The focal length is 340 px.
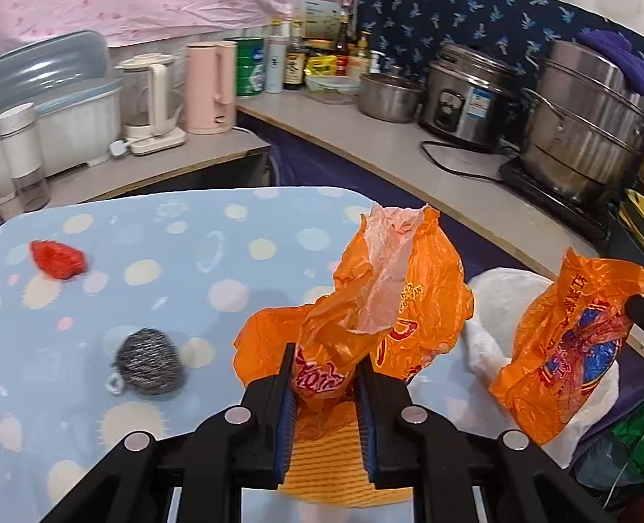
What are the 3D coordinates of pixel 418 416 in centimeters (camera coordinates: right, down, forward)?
(2.4, 3.8, 7.3)

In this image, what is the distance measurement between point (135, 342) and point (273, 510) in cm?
17.5

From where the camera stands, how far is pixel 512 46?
739mm

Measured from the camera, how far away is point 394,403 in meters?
0.083

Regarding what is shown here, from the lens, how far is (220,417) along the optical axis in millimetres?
74

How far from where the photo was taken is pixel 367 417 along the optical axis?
0.081 metres

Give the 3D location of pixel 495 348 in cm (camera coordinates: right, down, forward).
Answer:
(18.7, 9.3, 32.0)

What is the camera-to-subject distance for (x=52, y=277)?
0.330 metres

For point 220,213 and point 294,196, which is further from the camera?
point 294,196

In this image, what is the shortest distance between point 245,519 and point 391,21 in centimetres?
140.2

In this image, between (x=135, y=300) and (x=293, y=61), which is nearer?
(x=135, y=300)

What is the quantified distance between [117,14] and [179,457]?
0.981 m

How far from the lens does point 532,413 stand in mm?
192

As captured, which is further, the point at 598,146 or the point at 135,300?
the point at 598,146

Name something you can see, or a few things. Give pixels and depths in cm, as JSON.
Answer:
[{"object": "small red wrapper", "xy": [57, 258], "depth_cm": 31.4}, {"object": "round steel wool scrubber", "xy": [150, 360], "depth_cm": 23.9}]

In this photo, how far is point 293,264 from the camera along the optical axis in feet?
1.355

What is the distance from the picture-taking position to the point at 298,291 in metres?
0.383

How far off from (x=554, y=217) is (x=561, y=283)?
0.508m
